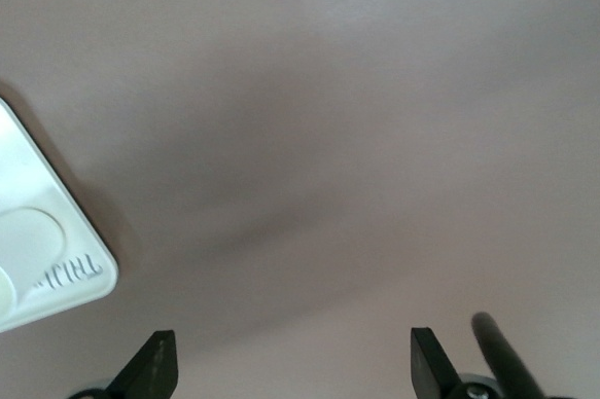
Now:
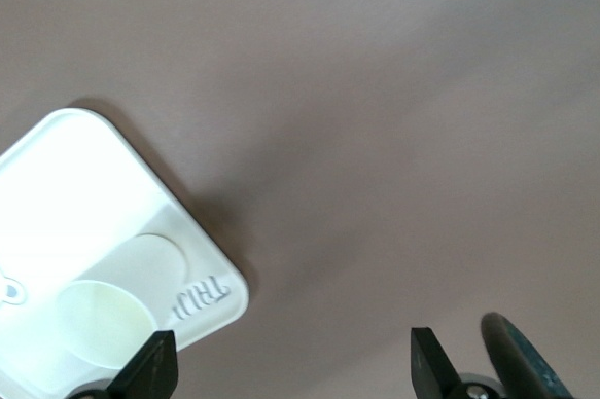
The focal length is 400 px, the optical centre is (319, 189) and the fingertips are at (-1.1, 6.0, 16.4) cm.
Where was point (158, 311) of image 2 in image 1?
[25, 279]
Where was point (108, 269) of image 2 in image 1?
out of view
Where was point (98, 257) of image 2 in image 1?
out of view
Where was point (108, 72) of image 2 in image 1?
[12, 60]
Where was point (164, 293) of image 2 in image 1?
[37, 263]
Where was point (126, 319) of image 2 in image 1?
out of view
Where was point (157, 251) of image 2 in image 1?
[39, 225]
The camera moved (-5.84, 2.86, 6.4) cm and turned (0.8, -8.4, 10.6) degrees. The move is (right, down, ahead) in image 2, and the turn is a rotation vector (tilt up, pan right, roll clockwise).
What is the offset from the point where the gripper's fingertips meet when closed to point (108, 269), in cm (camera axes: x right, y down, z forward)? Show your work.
In image 1: out of view, so can't triangulate
Depth by eye: about 27.5 cm
Right of the camera: about -14.7 cm
Down from the camera: about 5.6 cm
From the fingertips = (right, down, depth) - fingertips = (-14.7, 5.6, 27.5) - (-1.1, 6.0, 16.4) = (-13.6, -0.4, 11.1) cm
Between the fingers? no
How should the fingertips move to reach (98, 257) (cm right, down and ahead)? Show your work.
In image 1: out of view, so can't triangulate
Depth by eye: about 34.7 cm
Right of the camera: about -19.4 cm
Down from the camera: about 6.0 cm
From the fingertips = (right, down, depth) - fingertips = (-19.4, 6.0, 34.7) - (-1.1, 6.0, 16.4) = (-18.3, 0.0, 18.3) cm
Between the fingers? no
